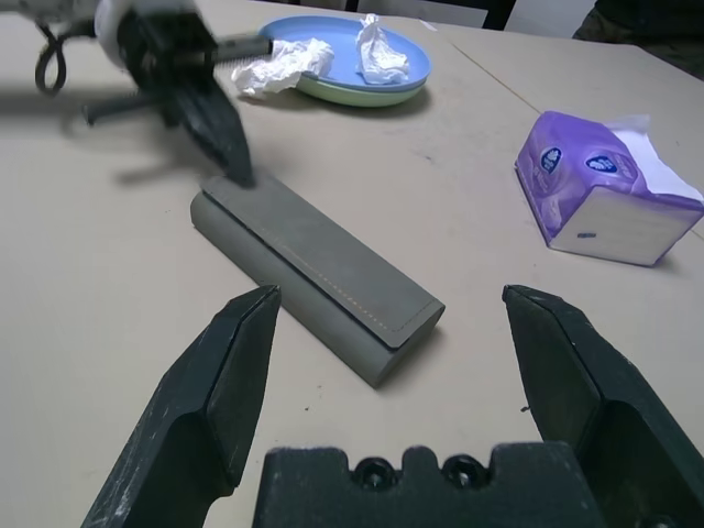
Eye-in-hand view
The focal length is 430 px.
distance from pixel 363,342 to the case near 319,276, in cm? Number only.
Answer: 4.2
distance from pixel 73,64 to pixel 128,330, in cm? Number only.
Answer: 30.3
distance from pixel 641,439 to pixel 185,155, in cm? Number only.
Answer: 31.7
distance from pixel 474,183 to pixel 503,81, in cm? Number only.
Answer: 31.4
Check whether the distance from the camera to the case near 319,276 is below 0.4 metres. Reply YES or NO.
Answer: YES
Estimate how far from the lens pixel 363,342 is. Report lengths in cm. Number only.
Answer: 20.9
